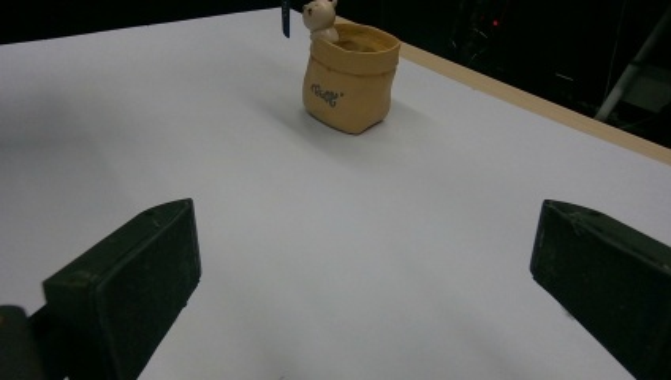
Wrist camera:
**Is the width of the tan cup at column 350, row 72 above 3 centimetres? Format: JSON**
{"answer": true}

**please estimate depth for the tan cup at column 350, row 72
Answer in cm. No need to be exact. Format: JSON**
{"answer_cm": 28}

